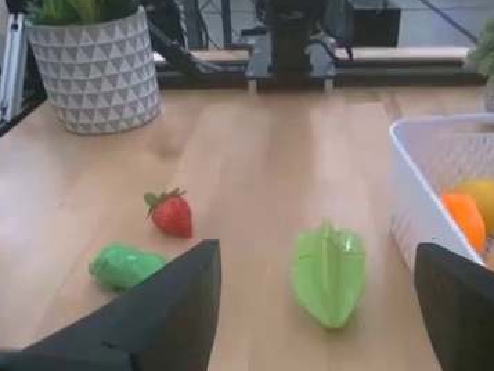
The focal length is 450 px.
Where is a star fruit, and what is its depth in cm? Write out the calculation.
Position in the image: (328, 273)
Edge pixels: (325, 327), (330, 224)
Span in pixels = sqrt((330 - 325)^2 + (327 - 224)^2) = 103 px
Physical span ≈ 7.0 cm
Depth = focal length * physical span / span in pixels = 450 * 7.0 / 103 = 30.6 cm
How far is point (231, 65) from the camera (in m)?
0.66
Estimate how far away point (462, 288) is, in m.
0.09
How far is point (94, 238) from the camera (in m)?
0.37
